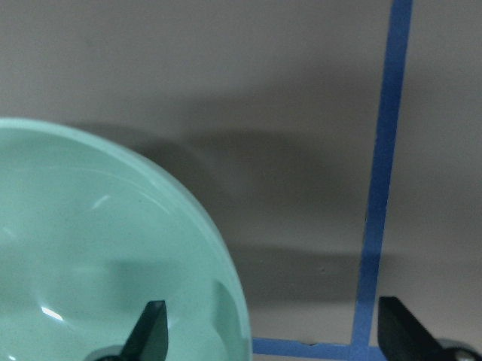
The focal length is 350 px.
(1) If I want the fingers aimed exactly at the green bowl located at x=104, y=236, how do I shift them without going forward, in m? Round it. Reply in plain English.
Solution: Move 0.08 m to the left and 0.03 m up to align with the green bowl.
